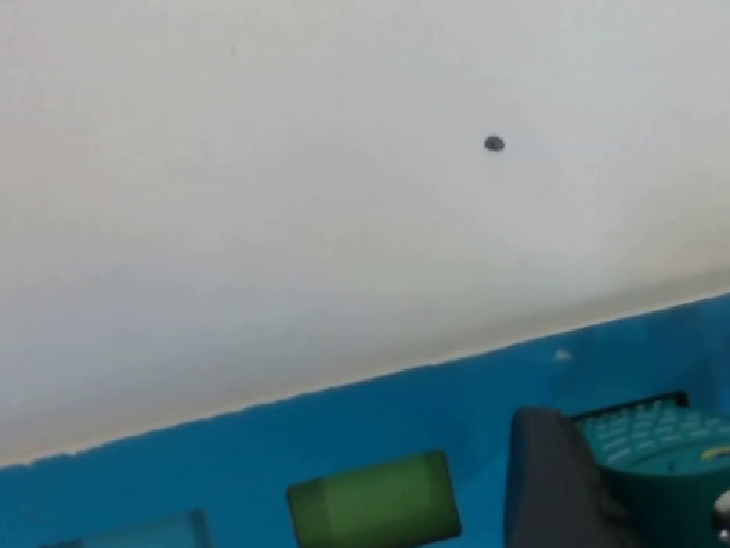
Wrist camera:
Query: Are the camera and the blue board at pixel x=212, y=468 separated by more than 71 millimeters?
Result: Yes.
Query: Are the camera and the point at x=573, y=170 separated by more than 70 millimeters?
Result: Yes.
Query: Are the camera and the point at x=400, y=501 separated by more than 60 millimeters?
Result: Yes.
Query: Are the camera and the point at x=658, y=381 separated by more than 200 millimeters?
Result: No.
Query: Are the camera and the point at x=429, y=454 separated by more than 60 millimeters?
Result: Yes.
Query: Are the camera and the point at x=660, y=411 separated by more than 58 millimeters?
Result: Yes.
